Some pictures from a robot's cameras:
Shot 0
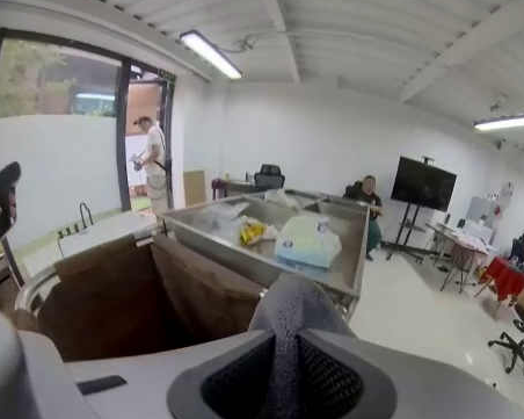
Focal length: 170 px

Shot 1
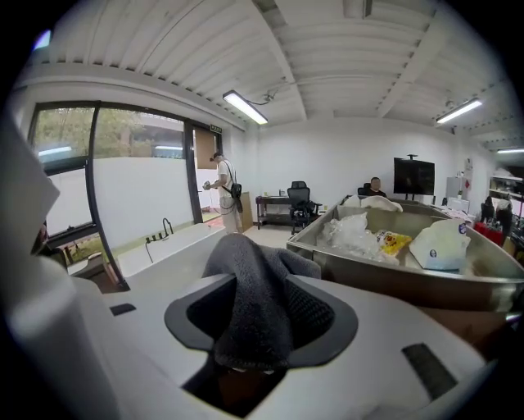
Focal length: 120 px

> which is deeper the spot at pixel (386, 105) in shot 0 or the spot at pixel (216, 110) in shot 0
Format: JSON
{"answer": "spot at pixel (216, 110) in shot 0"}
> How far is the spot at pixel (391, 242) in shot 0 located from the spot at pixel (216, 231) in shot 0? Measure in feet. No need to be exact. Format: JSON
{"answer_ft": 12}
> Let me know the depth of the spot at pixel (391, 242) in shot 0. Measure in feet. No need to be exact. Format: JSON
{"answer_ft": 10}
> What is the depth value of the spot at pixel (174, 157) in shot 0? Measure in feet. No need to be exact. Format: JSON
{"answer_ft": 10}
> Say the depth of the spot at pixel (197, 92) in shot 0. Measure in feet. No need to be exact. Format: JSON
{"answer_ft": 10}
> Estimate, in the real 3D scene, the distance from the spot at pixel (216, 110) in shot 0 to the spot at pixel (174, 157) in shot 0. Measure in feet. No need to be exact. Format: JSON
{"answer_ft": 4}
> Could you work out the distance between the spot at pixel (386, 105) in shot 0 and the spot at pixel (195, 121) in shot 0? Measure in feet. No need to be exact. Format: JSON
{"answer_ft": 11}
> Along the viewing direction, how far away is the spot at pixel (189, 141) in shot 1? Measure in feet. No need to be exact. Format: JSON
{"answer_ft": 7}
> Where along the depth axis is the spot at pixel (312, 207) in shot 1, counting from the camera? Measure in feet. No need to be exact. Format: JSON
{"answer_ft": 8}
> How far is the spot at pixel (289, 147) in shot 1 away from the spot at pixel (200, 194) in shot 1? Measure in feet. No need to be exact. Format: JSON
{"answer_ft": 8}
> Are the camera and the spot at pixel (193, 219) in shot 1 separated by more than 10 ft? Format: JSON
{"answer": false}
